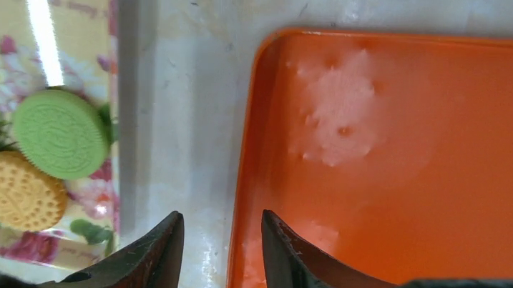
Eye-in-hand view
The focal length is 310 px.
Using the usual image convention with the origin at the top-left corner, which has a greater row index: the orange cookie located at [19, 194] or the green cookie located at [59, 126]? the orange cookie
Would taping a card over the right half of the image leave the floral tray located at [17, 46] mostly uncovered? yes
